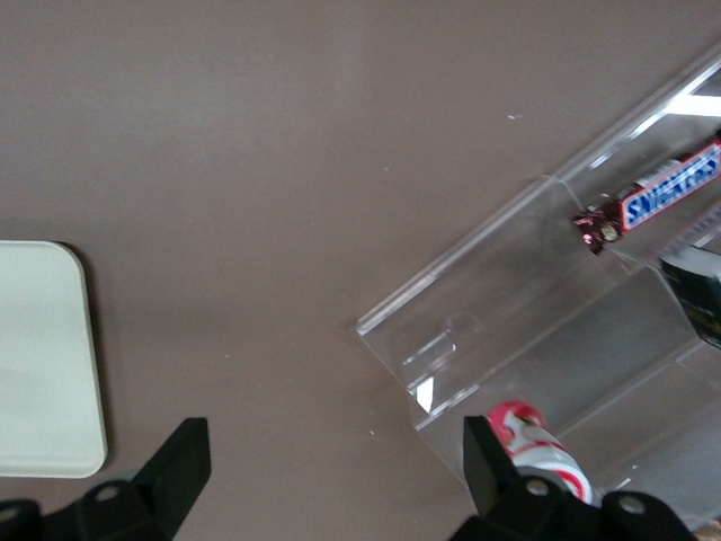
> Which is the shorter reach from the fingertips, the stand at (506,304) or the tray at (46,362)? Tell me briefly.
The stand.
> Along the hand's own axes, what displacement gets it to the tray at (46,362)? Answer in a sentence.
Move the gripper 33.0 cm to the left, 8.2 cm down and 29.1 cm forward.
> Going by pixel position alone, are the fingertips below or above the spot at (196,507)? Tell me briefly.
The fingertips appear above the spot at (196,507) in the 2D image.
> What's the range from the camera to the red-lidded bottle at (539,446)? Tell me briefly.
Depth: 29.6 cm.
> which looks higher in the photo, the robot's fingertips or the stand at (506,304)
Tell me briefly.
The stand at (506,304) is higher in the photo.
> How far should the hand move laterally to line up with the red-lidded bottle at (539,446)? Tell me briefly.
Around 12.8 cm to the right.
